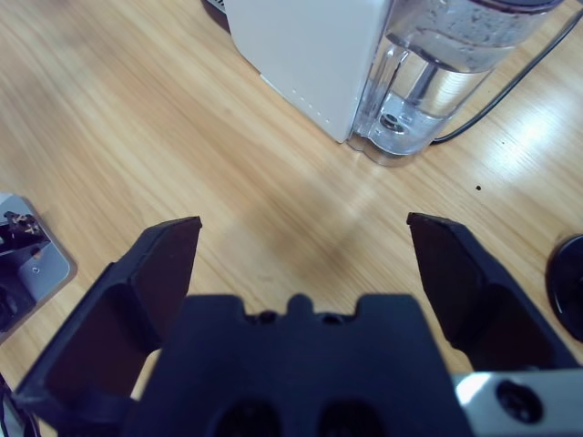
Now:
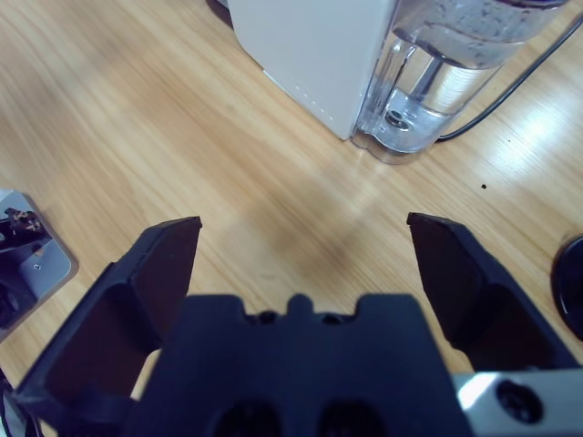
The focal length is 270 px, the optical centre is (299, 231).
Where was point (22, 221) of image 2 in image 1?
[21, 225]
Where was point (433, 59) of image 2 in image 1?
[427, 64]
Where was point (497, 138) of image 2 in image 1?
[491, 140]
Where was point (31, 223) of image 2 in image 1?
[30, 226]
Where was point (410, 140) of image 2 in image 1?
[405, 143]
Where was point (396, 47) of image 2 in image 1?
[390, 52]
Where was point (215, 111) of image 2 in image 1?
[213, 115]
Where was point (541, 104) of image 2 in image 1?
[534, 106]
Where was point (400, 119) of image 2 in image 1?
[395, 122]
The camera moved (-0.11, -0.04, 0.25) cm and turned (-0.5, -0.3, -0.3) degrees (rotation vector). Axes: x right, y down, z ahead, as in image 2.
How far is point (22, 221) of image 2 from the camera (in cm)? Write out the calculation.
Same point in image 1: (21, 225)
Lens distortion: too large to triangulate
Depth by eye: about 22.6 cm
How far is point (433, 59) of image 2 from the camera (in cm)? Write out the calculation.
Same point in image 1: (427, 64)
Lens distortion: small
With the camera's turn undone = (427, 64) rotated by (0.5, 0.3, 0.3) degrees = (430, 61)
Disparity in x = 430 - 433 = -3 px, too small to triangulate
Depth by eye: about 16.0 cm
